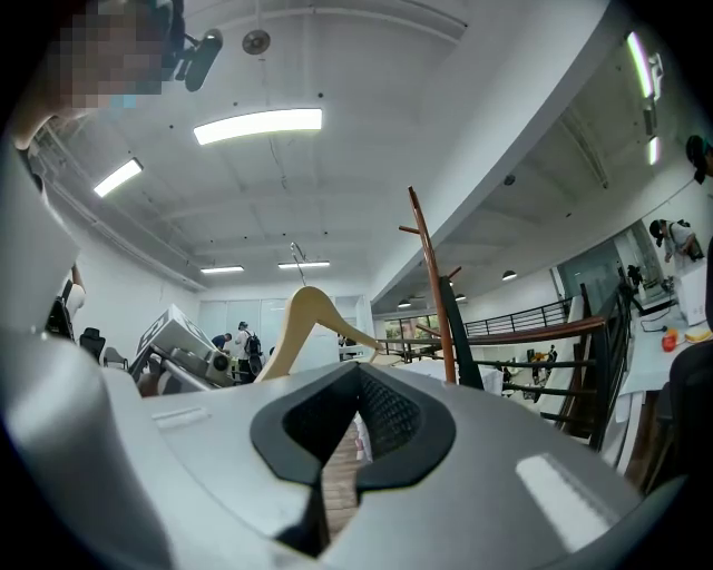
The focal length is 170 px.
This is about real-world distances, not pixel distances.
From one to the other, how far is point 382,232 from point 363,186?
124.4cm

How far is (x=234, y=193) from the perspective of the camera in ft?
8.431

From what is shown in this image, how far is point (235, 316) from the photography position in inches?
169.40

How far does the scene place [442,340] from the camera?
0.486 metres

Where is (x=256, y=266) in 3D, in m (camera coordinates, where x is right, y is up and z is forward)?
(-3.286, 0.476, 4.885)

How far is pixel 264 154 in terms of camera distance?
2.019 metres

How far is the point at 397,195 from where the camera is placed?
2.882 metres

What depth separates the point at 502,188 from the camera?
266.6 cm

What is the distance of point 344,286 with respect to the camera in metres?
5.143

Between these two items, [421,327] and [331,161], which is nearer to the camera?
[421,327]

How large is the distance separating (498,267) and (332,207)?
6.138 m

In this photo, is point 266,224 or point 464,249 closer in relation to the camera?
point 266,224

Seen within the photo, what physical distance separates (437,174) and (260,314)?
206.52 inches

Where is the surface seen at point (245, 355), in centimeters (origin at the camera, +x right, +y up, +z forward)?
(-237.8, -155.7, 295.5)

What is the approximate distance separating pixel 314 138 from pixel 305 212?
1671 mm

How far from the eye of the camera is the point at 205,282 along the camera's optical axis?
4399 mm

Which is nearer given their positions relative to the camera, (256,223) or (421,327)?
(421,327)

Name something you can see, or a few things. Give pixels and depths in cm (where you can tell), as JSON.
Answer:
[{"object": "hanger", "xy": [295, 316]}, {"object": "coat rack", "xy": [437, 288], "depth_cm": 52.9}]
